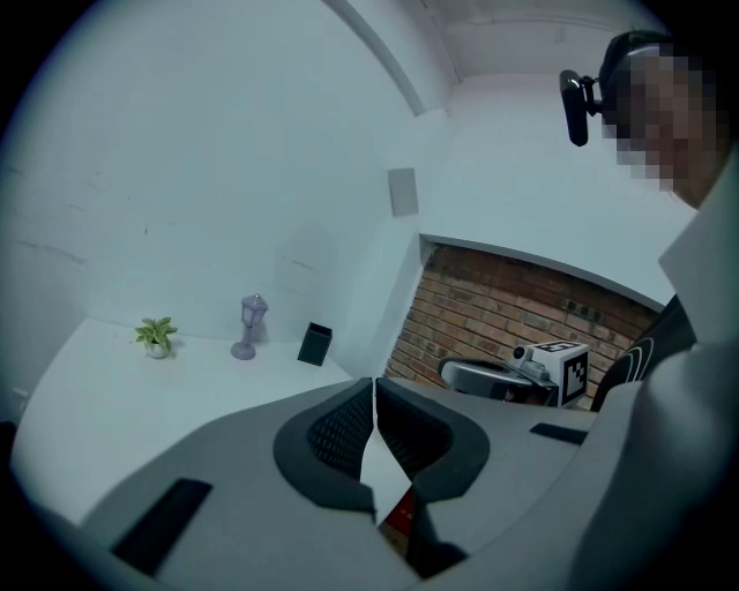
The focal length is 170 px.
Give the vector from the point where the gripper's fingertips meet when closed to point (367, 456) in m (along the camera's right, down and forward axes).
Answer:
(-0.014, 0.280, 0.171)

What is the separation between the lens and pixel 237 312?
462 millimetres

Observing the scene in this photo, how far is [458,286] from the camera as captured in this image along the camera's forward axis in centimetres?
79.9

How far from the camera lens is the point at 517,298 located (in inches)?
24.80

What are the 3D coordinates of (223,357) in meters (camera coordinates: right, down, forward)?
(-0.403, 0.173, 0.378)

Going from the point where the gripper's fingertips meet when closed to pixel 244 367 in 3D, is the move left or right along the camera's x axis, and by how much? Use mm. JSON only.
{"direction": "left", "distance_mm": 349}

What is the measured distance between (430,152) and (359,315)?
87.6 cm

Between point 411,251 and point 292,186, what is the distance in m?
0.576

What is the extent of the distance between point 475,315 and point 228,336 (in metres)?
0.970

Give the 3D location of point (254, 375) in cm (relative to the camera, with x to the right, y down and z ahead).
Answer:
(-30.3, 21.3, 38.2)

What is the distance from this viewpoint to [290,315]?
0.610 metres

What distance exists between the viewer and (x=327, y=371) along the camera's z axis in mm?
563

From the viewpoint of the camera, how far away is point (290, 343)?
2.084 ft

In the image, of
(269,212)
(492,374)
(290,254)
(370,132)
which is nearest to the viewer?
(492,374)

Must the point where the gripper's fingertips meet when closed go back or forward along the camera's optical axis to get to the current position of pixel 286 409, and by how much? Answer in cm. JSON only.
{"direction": "back", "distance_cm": 4.9}

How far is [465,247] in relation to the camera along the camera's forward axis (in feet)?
2.432

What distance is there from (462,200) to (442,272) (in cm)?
37.0

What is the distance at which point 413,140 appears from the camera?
2.201 ft

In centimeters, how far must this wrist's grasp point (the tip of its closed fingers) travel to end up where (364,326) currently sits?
72.3

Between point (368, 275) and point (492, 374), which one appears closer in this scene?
point (492, 374)

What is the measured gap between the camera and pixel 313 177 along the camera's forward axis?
0.508m

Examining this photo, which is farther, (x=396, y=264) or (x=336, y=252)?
(x=396, y=264)

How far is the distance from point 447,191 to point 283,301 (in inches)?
35.25

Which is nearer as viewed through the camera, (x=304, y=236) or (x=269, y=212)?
(x=269, y=212)

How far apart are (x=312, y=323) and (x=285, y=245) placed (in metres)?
0.292

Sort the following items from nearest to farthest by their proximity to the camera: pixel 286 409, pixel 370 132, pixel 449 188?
pixel 286 409 → pixel 370 132 → pixel 449 188

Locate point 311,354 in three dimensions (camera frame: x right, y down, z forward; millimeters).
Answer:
(-201, 205, 554)
